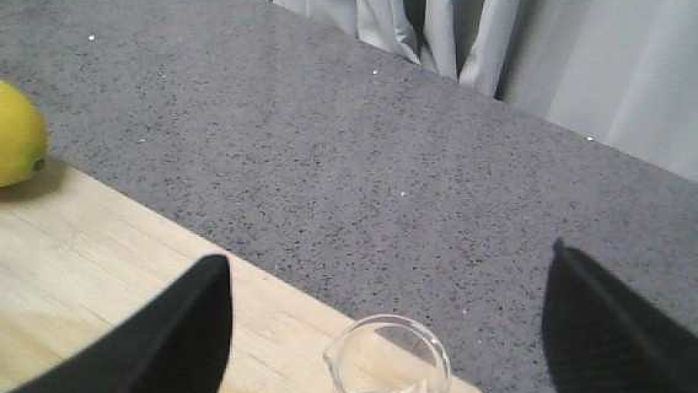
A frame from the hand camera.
Advance the TCP 10 cm along its approach direction: would it remain short of the lemon? Answer in JSON. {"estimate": true}
Relative to the gripper, how far over to the left or right is the lemon in cm? A rough figure will do. Answer in JSON. Count left as positive. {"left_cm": 21}
